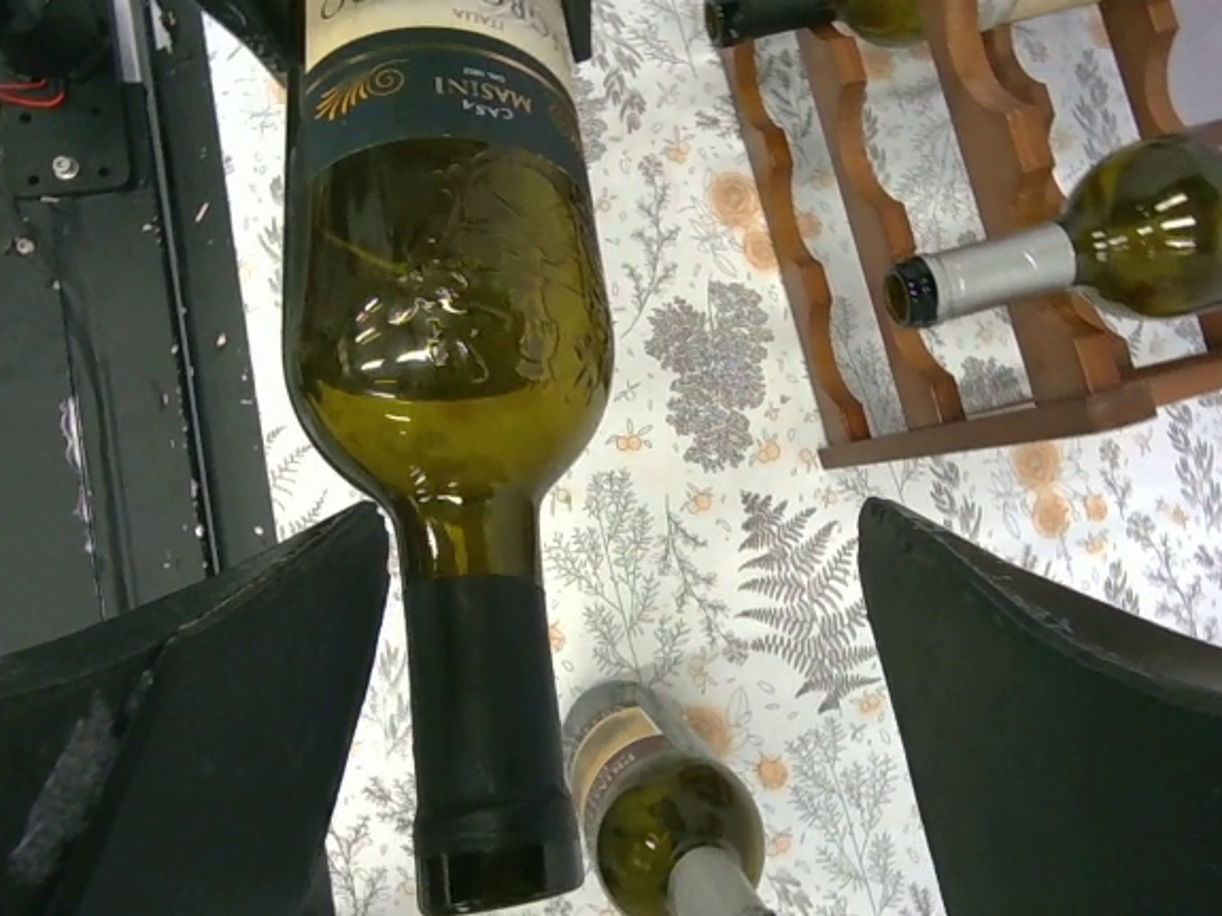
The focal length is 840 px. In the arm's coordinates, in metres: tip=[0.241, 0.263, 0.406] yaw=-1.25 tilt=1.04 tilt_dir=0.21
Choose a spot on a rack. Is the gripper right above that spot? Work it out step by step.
Rack: at (1084, 383)
Spot straight below the gripper: (514, 543)
Offset right in the picture ≈ 0.209 m
Offset up in the picture ≈ 0.057 m
Picture right, in the arm's axes = (cos(yaw), sin(yaw)) = (cos(-1.25), sin(-1.25)) = (0.315, -0.949)
Picture up, in the arm's axes = (-sin(yaw), cos(yaw)) = (0.949, 0.315)
Move = offset right × picture right + offset up × picture up = 0.209 × (0.315, -0.949) + 0.057 × (0.949, 0.315) = (0.120, -0.180) m
Goal = tip + move = (0.241, 0.263) + (0.120, -0.180) = (0.361, 0.083) m
Length of the move = √(0.120² + (-0.180)²) = 0.216 m
Lined up (within 0.02 m)? 0.216 ≥ 0.02, so no
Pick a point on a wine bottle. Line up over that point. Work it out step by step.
Wine bottle: at (670, 821)
Spot straight below the gripper: (514, 543)
Offset right in the picture ≈ 0.053 m
Offset up in the picture ≈ -0.113 m
Picture right, in the arm's axes = (cos(yaw), sin(yaw)) = (cos(-1.25), sin(-1.25)) = (0.315, -0.949)
Picture up, in the arm's axes = (-sin(yaw), cos(yaw)) = (0.949, 0.315)
Move = offset right × picture right + offset up × picture up = 0.053 × (0.315, -0.949) + (-0.113) × (0.949, 0.315) = (-0.091, -0.086) m
Goal = tip + move = (0.241, 0.263) + (-0.091, -0.086) = (0.150, 0.177) m
Length of the move = √((-0.091)² + (-0.086)²) = 0.125 m
Already lined up (within 0.02 m)? 0.125 ≥ 0.02, so no
